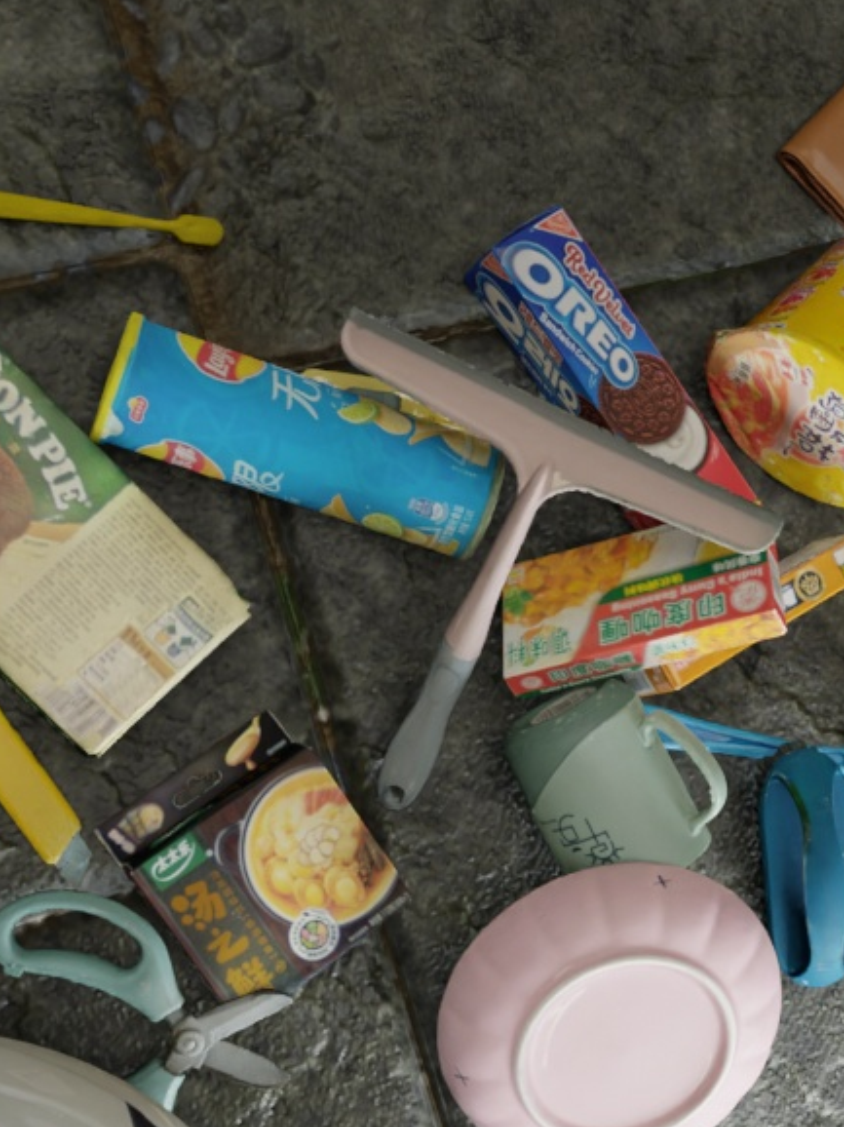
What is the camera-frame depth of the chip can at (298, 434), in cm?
96.3
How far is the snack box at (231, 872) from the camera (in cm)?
94.8
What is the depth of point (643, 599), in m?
0.973
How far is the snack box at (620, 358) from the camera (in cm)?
103.7
